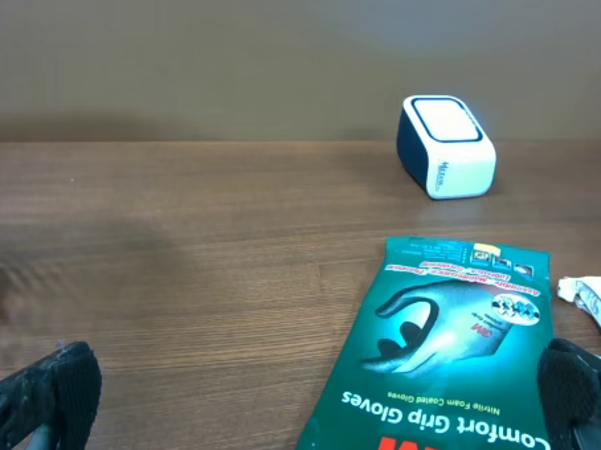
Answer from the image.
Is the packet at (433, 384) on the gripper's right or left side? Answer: Right
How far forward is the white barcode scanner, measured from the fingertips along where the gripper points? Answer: About 39.2 cm
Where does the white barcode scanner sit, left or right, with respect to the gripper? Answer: Right
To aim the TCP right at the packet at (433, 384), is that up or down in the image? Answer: Down
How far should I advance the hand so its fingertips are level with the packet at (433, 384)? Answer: About 11.6 cm
